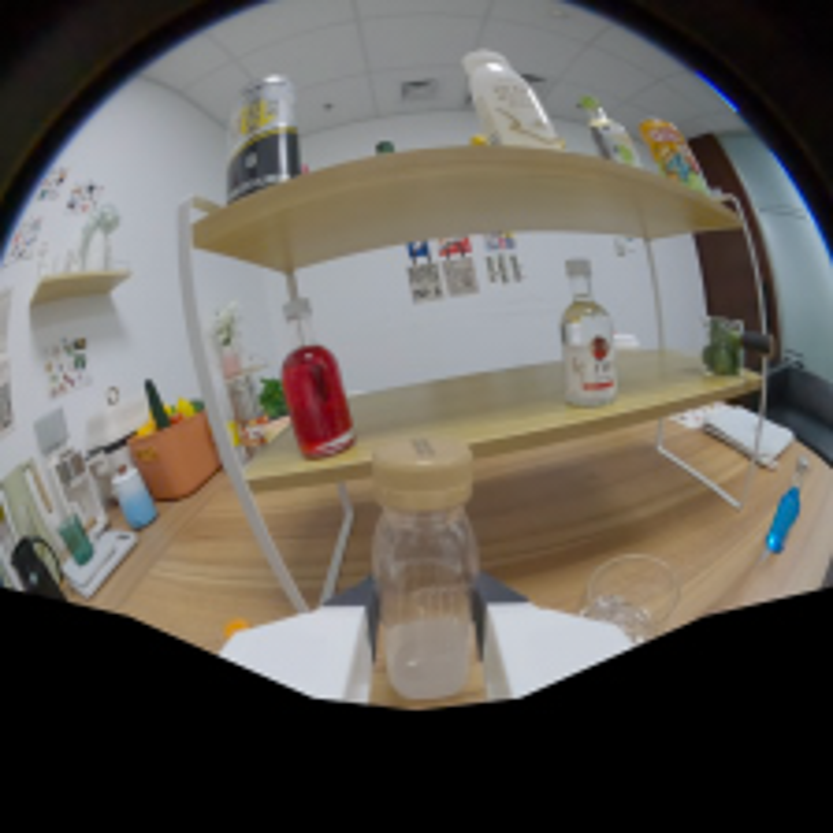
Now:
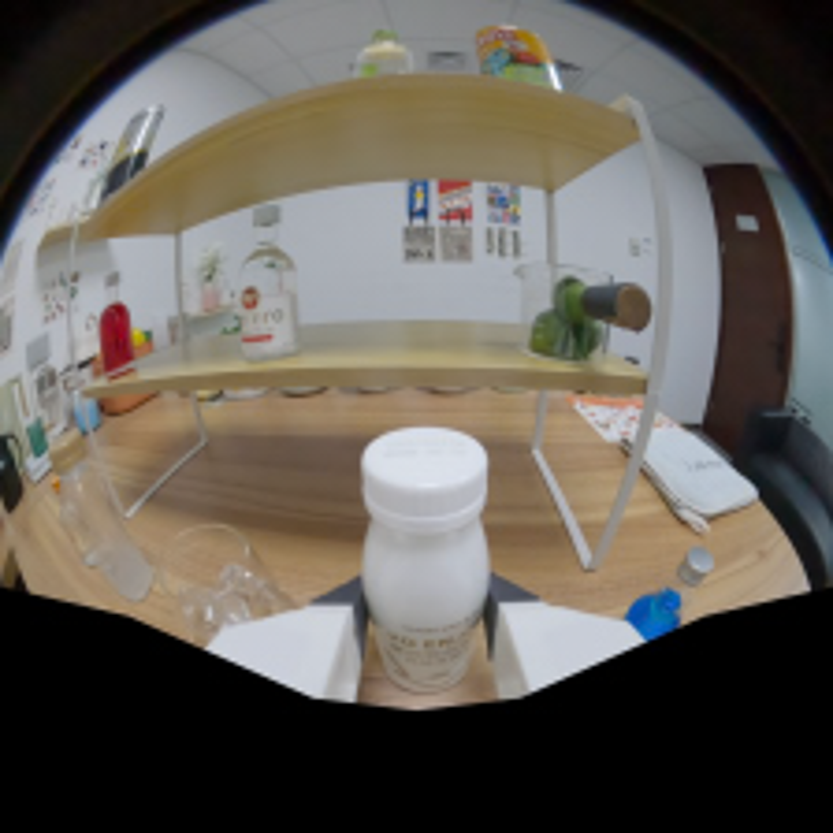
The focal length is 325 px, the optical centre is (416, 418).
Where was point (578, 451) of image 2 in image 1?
[682, 440]
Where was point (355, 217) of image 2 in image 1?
[357, 264]
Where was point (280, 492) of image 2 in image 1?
[505, 539]
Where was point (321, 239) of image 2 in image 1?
[327, 291]
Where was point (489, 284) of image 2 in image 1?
[498, 311]
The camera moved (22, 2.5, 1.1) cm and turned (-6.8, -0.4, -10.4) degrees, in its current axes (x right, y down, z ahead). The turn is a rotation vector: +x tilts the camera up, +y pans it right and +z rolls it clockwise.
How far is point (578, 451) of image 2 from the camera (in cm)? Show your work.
In image 1: (682, 440)
Lens distortion: too large to triangulate
Depth ≈ 39.3 cm
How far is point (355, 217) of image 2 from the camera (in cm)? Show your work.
In image 1: (357, 264)
Lens distortion: too large to triangulate
Depth ≈ 168.3 cm
